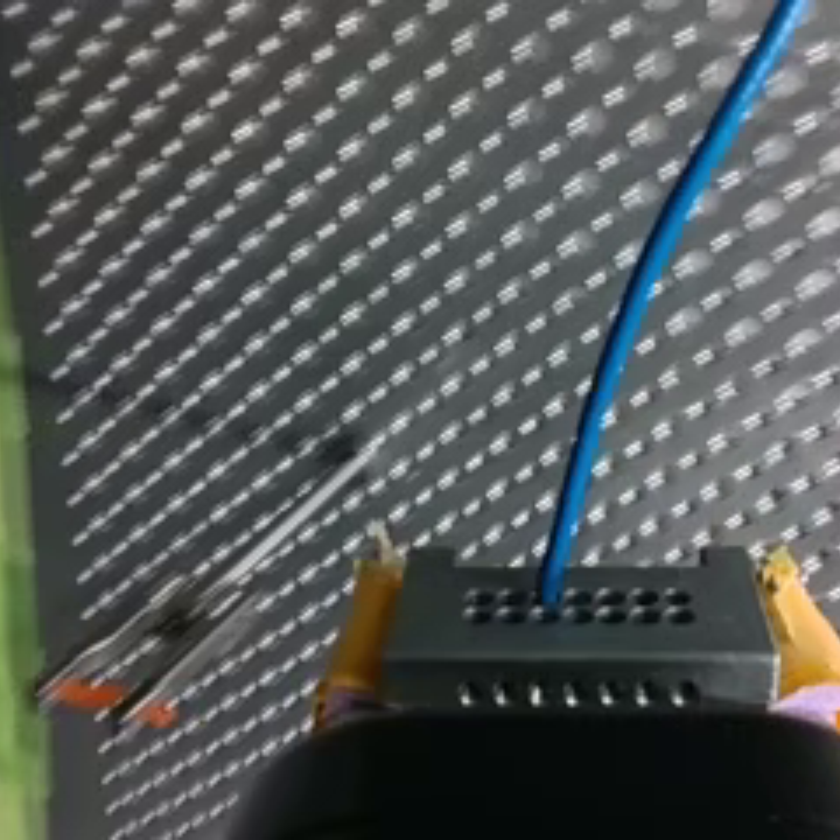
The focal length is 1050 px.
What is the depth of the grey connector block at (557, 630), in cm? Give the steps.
Real size ~ 4.0 cm
Opposite edges: (393, 630), (768, 630)
Size in pixels = 768 - 393 = 375 px
Distance from the camera = focal length * real size / size in pixels = 1050 * 4.0 / 375 = 11.2 cm
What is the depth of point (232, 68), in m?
0.363
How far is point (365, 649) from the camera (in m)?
0.116
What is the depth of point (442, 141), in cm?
35.4
